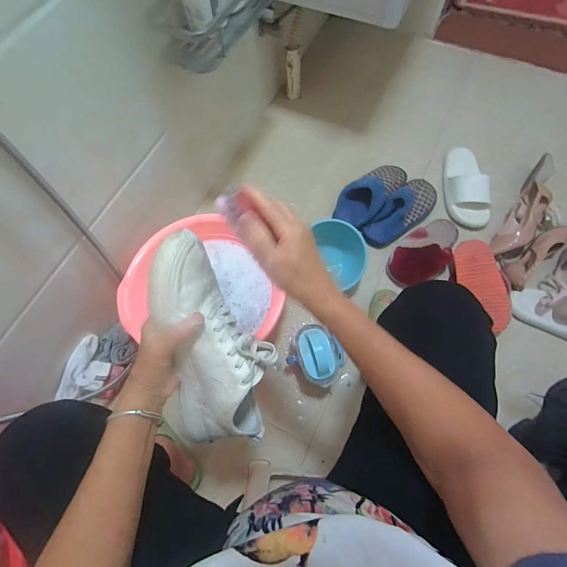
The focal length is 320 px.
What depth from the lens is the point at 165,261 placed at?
12.33 inches

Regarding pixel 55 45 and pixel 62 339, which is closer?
pixel 55 45

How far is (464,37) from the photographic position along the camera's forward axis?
1384mm

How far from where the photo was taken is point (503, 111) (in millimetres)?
1069

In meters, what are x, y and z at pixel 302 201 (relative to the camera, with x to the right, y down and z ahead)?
(0.062, -0.259, 1.006)

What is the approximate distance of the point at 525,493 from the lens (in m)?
0.23

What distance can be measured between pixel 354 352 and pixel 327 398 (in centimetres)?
52.1

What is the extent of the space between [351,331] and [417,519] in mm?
225

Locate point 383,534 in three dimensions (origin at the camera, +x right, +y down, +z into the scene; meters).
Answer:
(0.066, 0.167, 0.211)

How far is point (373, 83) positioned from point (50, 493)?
134.7cm

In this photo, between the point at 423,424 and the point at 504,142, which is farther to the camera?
the point at 504,142

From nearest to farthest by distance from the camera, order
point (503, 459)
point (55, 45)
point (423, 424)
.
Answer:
point (503, 459) → point (423, 424) → point (55, 45)

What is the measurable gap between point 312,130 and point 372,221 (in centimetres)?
44.5

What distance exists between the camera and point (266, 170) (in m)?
1.04

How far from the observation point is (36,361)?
2.313ft

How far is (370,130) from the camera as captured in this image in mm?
1119

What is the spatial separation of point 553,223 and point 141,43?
1122 mm

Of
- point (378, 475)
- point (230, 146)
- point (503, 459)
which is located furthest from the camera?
point (230, 146)

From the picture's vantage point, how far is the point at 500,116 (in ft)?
3.50

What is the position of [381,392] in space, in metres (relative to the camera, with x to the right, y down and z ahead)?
(0.098, 0.109, 0.319)

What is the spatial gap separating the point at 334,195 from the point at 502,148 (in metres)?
0.60

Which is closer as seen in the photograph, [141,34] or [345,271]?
[141,34]

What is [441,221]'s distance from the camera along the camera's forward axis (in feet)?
3.04
